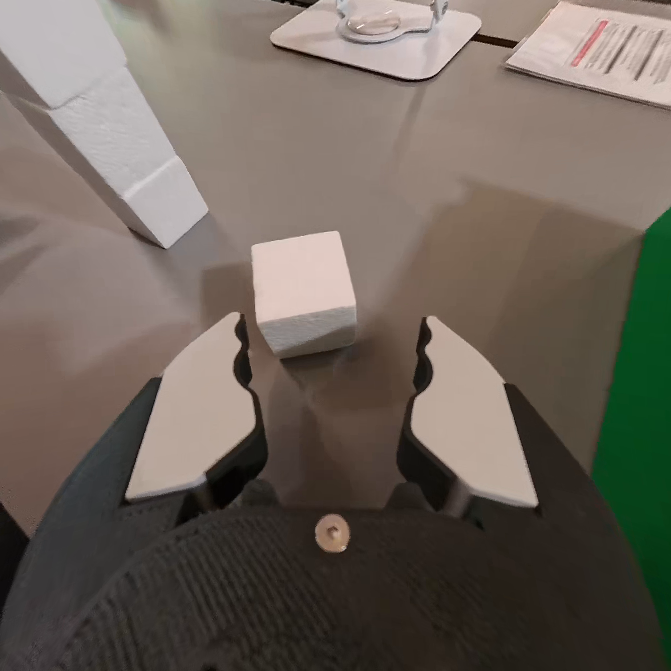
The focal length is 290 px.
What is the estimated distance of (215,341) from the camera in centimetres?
10.5

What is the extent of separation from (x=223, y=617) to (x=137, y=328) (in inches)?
7.87

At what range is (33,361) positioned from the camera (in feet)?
0.624

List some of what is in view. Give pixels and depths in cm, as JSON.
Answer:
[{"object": "loose white foam cube", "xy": [303, 291], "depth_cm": 14.3}, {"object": "green bin", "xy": [646, 359], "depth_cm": 14.2}, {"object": "grey table", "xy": [363, 152], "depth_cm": 26.3}]

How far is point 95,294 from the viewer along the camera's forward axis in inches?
8.29

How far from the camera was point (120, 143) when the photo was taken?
167 millimetres

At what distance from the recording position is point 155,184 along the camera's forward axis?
0.194 m

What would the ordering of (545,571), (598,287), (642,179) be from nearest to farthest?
(545,571)
(598,287)
(642,179)

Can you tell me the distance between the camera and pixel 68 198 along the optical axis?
0.844ft

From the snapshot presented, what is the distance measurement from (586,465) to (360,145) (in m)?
0.287

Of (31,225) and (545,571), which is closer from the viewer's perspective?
(545,571)

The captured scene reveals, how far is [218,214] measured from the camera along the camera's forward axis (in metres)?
0.239

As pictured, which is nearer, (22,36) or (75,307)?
(22,36)

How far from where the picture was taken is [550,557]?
0.171 ft

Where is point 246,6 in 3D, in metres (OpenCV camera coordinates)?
(-0.129, -0.479, 0.415)

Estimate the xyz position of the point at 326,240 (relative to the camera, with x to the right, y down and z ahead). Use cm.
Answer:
(-0.5, -5.1, 15.6)

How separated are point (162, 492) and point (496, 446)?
0.246 ft

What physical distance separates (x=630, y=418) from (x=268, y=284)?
0.592 feet
